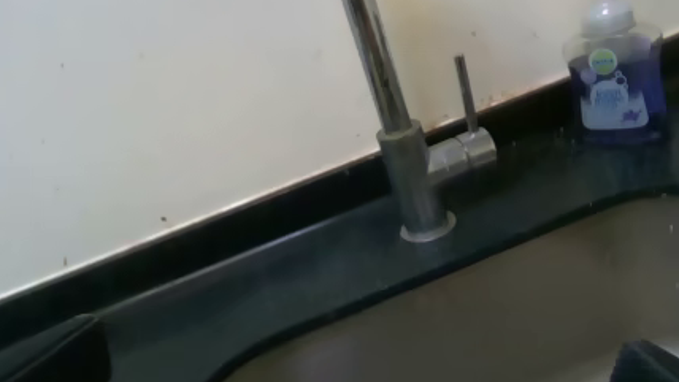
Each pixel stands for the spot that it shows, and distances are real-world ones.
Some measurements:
Query: Calculate the distance from the spot at (308, 157) to the spot at (234, 244).
Result: Estimated: 113 millimetres.
Query: Work out how far the spot at (375, 314) is from the spot at (65, 7).
Result: Approximately 358 millimetres.
Query: I want to know how far the faucet seen at (413, 178) is from the camera.
Result: Roughly 420 millimetres.
